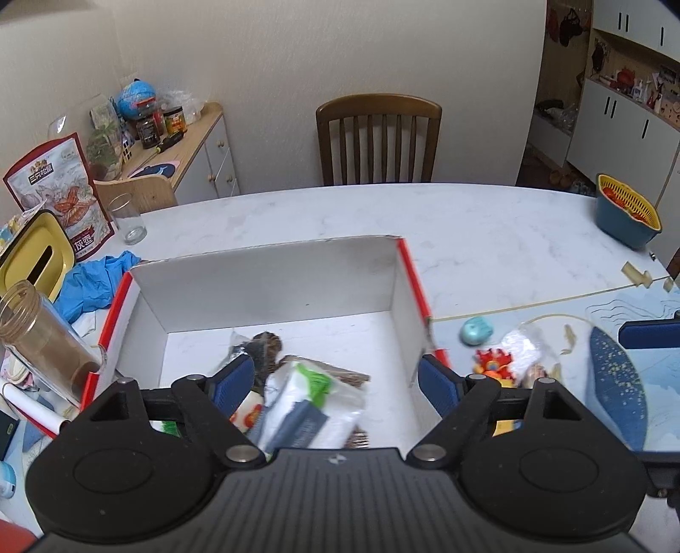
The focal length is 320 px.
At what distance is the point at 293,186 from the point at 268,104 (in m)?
0.363

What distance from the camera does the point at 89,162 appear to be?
21.37 inches

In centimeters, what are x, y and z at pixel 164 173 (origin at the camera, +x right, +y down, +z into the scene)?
(-38.1, -24.2, 60.1)

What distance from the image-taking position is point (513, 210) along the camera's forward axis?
510mm

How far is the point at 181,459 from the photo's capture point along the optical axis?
0.178ft

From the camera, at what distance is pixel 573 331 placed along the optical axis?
1.077 feet

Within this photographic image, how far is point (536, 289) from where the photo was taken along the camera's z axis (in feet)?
1.249

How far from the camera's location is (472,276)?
403mm

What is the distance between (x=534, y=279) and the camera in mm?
394

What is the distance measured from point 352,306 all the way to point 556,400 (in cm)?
28.5

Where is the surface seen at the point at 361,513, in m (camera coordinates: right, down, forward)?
(0.004, 0.038, 0.042)

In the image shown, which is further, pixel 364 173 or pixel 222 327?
pixel 364 173

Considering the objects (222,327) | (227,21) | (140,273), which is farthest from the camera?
(227,21)

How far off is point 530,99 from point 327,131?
91.9cm

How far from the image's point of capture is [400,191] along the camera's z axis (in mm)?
548

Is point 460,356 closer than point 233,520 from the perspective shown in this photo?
No

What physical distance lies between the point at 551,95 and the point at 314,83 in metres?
2.677
